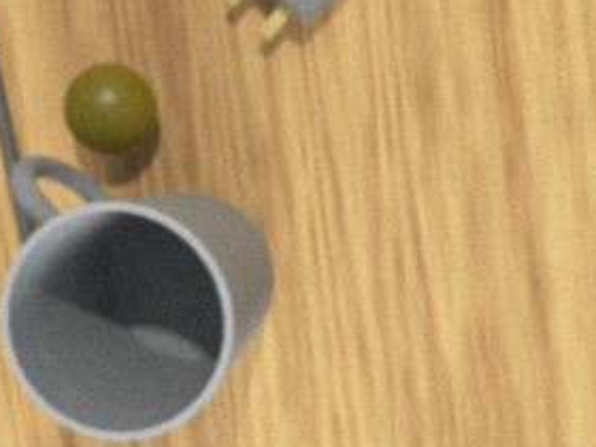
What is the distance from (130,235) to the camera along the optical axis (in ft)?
1.18

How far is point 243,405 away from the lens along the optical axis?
1.195 ft

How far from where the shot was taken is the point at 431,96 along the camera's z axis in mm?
344

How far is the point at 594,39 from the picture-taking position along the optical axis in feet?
1.10

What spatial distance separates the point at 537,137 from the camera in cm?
34.0

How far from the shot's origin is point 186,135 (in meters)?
0.36

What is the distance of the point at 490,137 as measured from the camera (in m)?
0.34

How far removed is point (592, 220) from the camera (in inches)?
13.39

